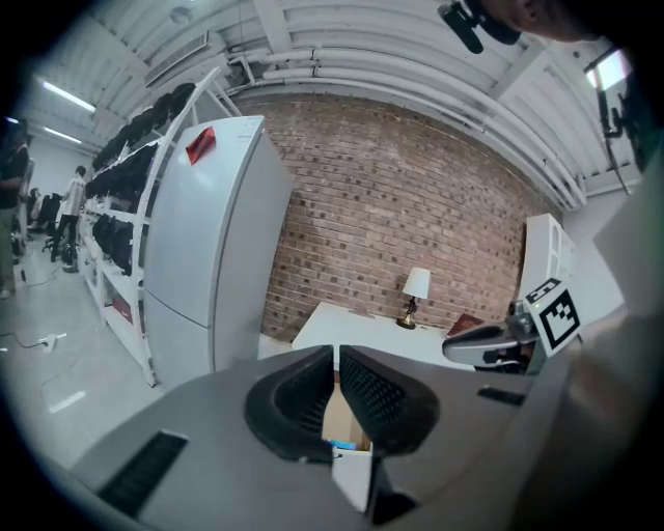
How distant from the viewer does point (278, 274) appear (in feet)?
3.559

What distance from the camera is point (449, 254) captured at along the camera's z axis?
1.000m

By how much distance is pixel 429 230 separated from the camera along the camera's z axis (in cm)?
100.6

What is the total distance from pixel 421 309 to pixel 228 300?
1194 mm

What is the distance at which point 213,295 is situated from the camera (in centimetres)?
50.2

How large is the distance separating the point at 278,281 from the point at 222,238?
0.631m

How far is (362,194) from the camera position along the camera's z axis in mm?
1028

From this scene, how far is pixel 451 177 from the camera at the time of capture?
0.973 meters

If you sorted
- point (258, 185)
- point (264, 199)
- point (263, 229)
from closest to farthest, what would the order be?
point (258, 185)
point (264, 199)
point (263, 229)

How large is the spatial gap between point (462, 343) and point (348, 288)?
895 mm

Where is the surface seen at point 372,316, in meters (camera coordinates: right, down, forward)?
(0.252, 0.327, 0.956)

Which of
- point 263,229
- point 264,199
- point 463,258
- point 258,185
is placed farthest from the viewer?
point 463,258

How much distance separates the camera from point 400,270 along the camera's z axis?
1029mm

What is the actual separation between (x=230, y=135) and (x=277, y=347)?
131.5 centimetres

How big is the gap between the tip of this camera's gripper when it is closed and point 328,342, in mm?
513

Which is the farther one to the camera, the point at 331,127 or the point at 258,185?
the point at 331,127

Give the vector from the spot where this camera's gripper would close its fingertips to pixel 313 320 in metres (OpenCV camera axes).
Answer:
(-0.104, 0.212, 0.612)

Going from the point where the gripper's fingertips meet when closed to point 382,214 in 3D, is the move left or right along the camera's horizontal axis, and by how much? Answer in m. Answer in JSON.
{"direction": "right", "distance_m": 0.329}

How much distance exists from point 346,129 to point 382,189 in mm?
612

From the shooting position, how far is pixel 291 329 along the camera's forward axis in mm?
1091

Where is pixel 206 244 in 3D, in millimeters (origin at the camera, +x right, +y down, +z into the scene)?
(-454, -78, 466)

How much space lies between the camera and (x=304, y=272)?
1072 mm

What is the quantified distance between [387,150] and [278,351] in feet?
5.762

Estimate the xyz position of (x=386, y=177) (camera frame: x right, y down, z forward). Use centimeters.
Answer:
(38.3, -64.2, 101.3)

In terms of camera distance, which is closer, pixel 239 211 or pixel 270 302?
pixel 239 211

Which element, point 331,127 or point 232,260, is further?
point 331,127

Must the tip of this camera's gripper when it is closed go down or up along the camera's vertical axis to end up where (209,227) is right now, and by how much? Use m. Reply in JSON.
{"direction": "up", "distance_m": 0.191}
